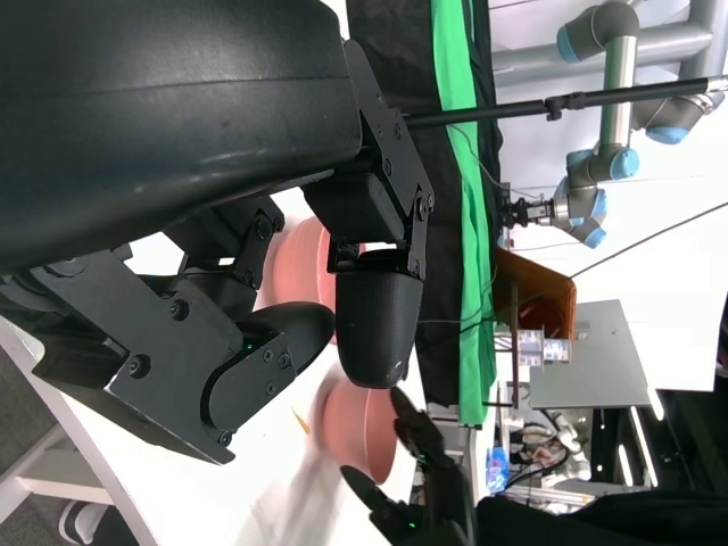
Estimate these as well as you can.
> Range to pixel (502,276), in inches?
52 in
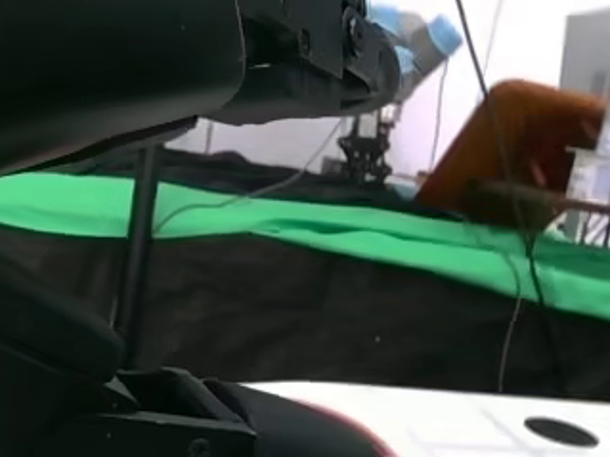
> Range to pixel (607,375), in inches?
38 in
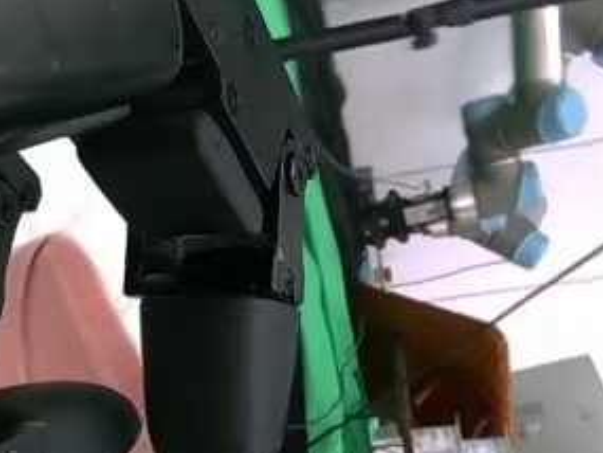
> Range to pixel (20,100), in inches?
3 in
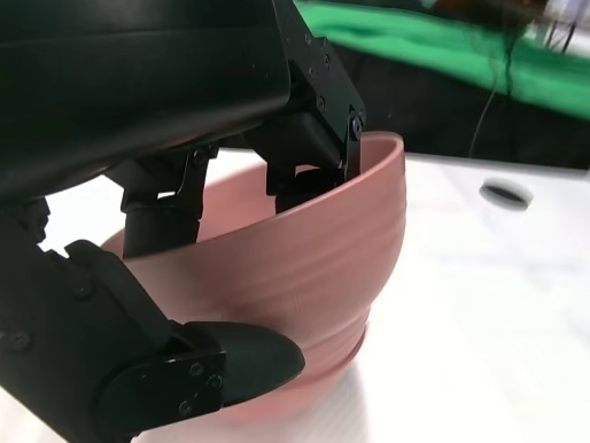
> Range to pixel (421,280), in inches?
15 in
